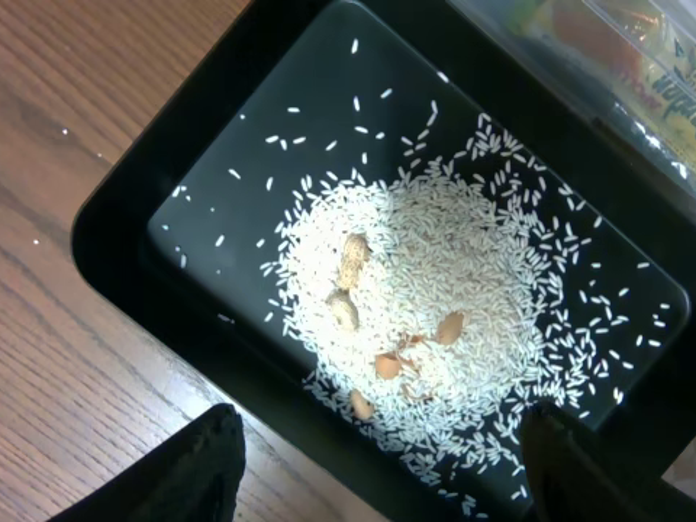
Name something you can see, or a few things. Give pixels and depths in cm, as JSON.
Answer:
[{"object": "rice", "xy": [418, 334], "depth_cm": 23.7}]

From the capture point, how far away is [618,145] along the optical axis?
0.230 meters

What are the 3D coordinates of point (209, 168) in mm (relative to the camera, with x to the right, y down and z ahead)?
(-68, -46, 238)

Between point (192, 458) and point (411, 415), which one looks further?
point (411, 415)

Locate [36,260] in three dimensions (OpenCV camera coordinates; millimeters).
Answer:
(-156, 0, 245)

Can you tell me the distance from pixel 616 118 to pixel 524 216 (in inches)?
2.61

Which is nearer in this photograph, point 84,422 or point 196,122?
point 196,122

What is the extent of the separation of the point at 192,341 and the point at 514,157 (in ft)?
0.589

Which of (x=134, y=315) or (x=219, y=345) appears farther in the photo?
(x=219, y=345)

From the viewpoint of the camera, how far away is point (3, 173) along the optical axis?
0.799 feet

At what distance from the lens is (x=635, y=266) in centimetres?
23.7

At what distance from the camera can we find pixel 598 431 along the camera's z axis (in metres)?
0.242

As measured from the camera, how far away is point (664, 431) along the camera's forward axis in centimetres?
21.4

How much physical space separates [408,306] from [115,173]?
0.470 feet

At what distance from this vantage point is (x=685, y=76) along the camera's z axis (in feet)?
0.693

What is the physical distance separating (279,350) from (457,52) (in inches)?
6.62

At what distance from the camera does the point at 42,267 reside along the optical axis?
24.5cm

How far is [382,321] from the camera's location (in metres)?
0.237
